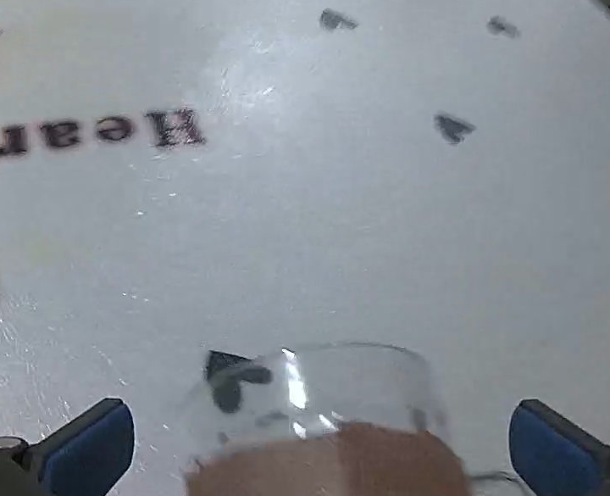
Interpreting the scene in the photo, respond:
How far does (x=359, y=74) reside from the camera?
1.229 ft

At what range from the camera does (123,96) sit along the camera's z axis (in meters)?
0.308

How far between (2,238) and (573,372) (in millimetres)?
254

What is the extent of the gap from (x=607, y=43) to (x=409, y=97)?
30.9cm

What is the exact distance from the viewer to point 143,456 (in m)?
0.197

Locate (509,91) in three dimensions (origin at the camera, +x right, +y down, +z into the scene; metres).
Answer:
(0.141, -0.109, 0.414)

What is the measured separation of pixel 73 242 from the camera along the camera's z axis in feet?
0.799

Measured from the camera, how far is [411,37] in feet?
1.395

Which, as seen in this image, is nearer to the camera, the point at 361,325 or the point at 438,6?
the point at 361,325

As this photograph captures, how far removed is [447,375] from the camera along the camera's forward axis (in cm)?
25.0

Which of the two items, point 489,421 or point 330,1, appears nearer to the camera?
point 489,421

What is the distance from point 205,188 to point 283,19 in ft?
0.564

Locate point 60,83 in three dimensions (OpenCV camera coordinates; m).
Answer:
(-0.126, -0.085, 0.302)

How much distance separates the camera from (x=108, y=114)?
0.296 metres

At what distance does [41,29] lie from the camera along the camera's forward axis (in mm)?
328

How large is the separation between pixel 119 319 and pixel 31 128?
11.4 cm

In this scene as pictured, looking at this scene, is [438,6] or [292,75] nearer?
[292,75]
